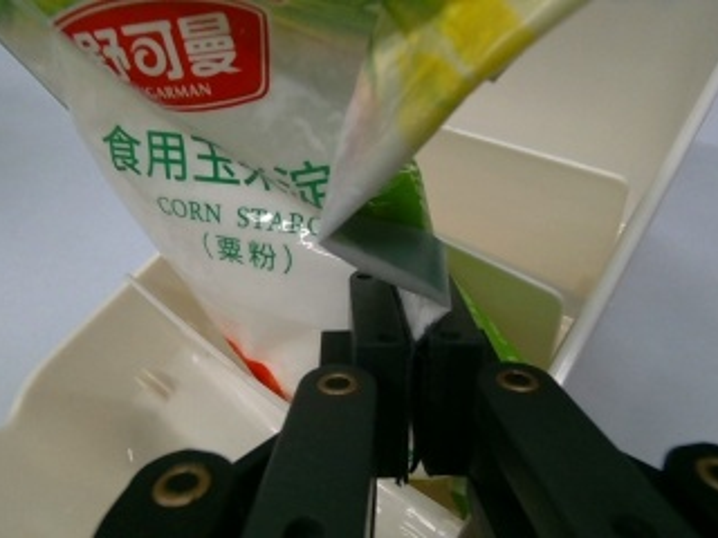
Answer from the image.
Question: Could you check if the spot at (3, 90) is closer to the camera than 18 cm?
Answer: no

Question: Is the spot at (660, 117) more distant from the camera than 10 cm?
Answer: yes

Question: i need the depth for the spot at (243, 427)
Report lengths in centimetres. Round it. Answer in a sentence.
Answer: The picture puts the spot at (243, 427) at a depth of 19 cm.

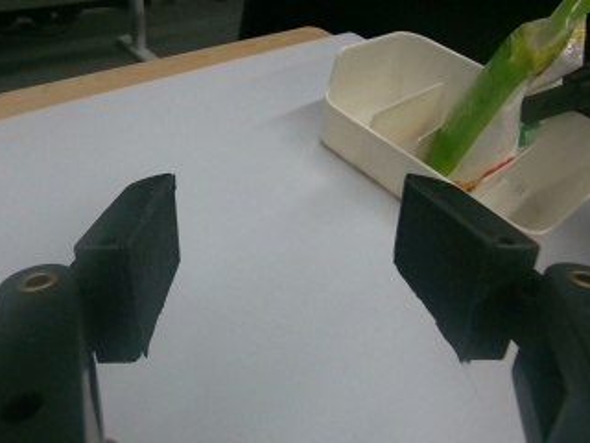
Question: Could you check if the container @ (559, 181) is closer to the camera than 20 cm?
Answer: no

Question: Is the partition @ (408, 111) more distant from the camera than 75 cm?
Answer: no

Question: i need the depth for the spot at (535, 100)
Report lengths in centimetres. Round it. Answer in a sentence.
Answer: The picture puts the spot at (535, 100) at a depth of 36 cm.

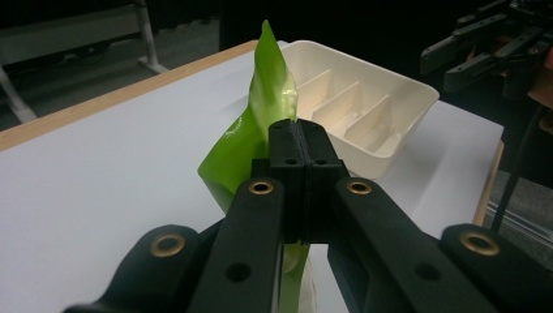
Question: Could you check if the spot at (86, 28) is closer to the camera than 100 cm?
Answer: no

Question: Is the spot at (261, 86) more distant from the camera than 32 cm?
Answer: no

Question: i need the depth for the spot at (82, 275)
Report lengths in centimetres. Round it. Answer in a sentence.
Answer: The picture puts the spot at (82, 275) at a depth of 25 cm.

